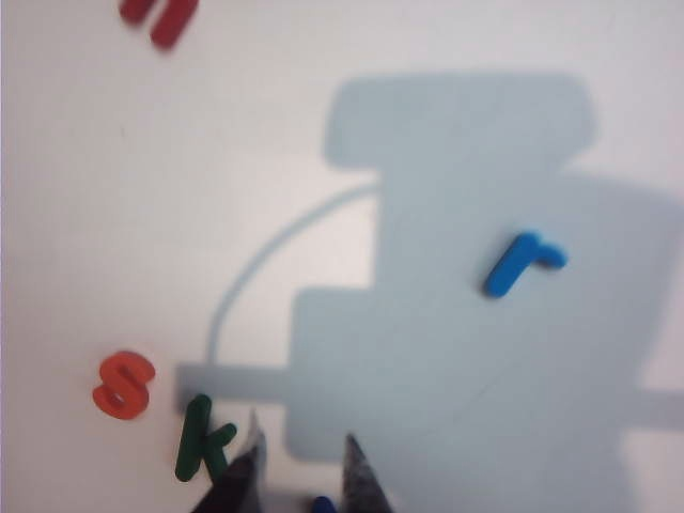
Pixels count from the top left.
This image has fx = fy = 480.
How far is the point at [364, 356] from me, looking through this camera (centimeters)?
16.9 cm.
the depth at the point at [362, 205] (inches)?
6.4 in.
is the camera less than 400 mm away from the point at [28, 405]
Yes.
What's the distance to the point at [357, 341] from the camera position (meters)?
0.169 m.
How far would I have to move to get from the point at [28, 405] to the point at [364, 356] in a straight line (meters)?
0.134 m.
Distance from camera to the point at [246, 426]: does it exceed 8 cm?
Yes.
